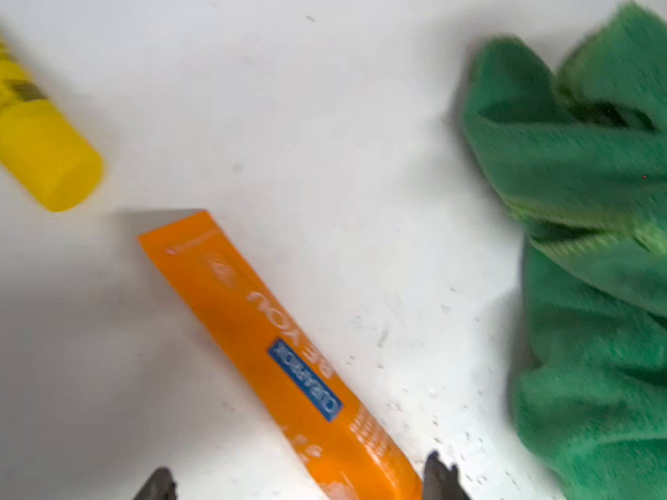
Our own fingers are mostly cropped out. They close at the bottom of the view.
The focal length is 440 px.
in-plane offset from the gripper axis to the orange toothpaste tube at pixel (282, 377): left 5 millimeters, down 28 millimeters
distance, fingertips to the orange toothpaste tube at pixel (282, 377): 65 millimeters
